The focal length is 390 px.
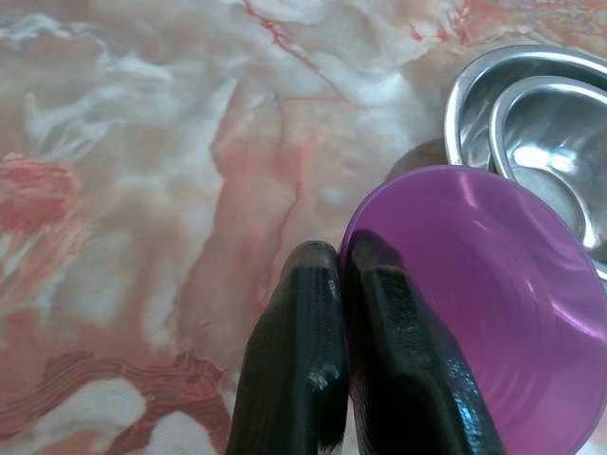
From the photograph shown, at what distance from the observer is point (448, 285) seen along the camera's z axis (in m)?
0.132

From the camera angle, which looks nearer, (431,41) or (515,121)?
(515,121)

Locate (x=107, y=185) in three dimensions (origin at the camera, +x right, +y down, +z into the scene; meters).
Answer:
(-0.095, -0.019, 0.180)

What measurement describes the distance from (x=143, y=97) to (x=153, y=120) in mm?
17

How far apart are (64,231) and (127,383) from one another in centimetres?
7.2

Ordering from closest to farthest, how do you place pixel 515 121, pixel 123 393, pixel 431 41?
pixel 123 393, pixel 515 121, pixel 431 41

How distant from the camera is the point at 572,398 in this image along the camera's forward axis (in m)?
0.109

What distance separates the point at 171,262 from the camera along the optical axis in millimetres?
169

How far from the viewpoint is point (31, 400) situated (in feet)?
0.452

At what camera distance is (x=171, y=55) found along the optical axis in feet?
0.734

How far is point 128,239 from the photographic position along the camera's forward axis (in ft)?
0.559

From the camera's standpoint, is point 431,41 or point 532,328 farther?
point 431,41

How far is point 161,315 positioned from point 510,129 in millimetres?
199

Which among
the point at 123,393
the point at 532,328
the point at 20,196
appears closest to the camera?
the point at 532,328

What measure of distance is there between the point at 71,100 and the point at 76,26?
5.7cm

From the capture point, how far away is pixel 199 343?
0.156m

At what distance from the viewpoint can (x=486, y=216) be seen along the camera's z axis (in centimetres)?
12.7

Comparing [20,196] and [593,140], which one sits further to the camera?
[593,140]

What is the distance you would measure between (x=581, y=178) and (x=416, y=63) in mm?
125

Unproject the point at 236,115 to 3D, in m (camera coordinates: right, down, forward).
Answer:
(-0.039, -0.061, 0.212)

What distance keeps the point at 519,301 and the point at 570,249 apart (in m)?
0.022

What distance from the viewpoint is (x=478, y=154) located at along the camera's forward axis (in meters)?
0.190

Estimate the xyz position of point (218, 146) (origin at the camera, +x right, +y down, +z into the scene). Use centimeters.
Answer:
(-4.7, -4.1, 20.1)
